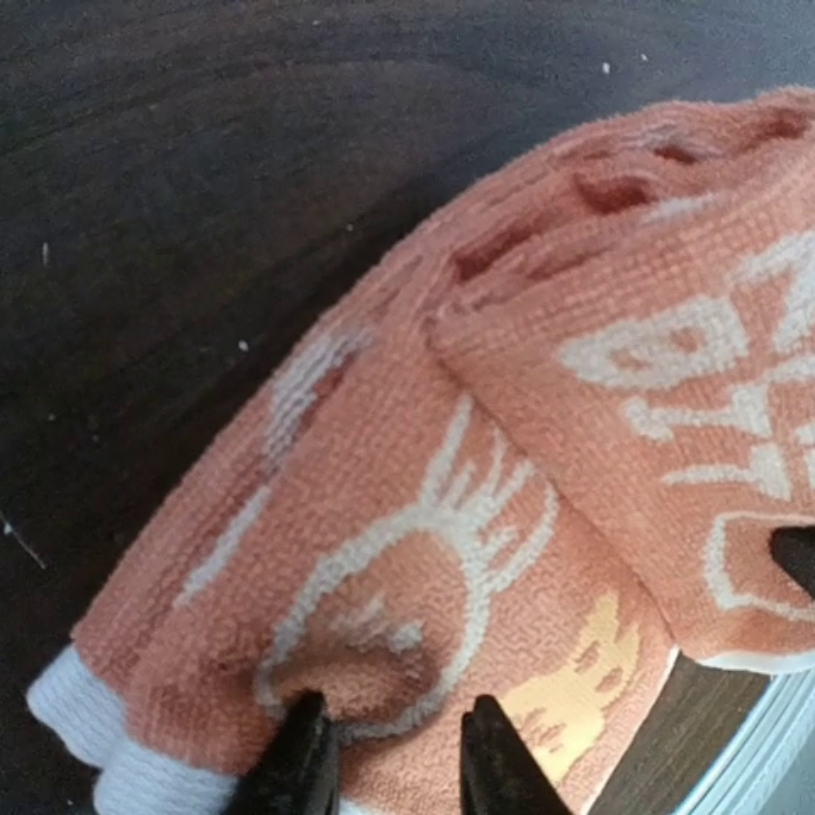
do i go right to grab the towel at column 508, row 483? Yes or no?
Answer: Yes.
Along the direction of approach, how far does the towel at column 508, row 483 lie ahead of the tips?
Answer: The towel at column 508, row 483 is 2 centimeters ahead.
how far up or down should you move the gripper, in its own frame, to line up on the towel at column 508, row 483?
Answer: The gripper should go 4 centimeters up.
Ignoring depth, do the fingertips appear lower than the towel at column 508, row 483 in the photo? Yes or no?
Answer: Yes.
